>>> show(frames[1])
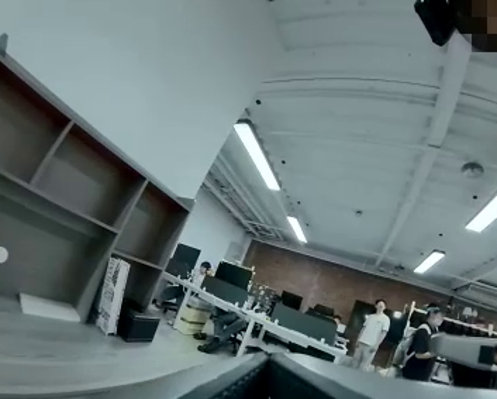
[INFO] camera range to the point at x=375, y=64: 1.48 m.
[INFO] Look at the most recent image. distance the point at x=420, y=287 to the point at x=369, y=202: 3.07 m.
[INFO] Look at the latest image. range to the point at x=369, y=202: 3.02 m.
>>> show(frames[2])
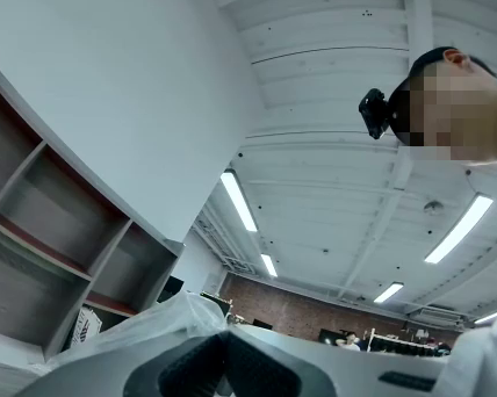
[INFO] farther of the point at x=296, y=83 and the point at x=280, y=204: The point at x=280, y=204.
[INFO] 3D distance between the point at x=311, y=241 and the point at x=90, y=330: 3.38 m.
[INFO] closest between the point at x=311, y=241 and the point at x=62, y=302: The point at x=62, y=302.
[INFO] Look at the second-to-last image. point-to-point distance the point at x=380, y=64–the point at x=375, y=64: 0.05 m.
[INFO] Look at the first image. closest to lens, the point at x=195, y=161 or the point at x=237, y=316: The point at x=195, y=161.
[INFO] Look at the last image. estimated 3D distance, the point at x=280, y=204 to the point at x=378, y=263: 2.23 m.
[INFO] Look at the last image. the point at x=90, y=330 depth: 0.24 m.
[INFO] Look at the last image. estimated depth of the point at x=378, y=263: 2.85 m.
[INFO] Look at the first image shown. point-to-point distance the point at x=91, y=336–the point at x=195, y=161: 0.88 m.
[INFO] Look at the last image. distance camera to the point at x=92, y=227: 0.43 m.
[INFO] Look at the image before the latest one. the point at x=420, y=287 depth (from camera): 3.85 m.
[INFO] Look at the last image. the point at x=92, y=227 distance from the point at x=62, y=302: 0.27 m.
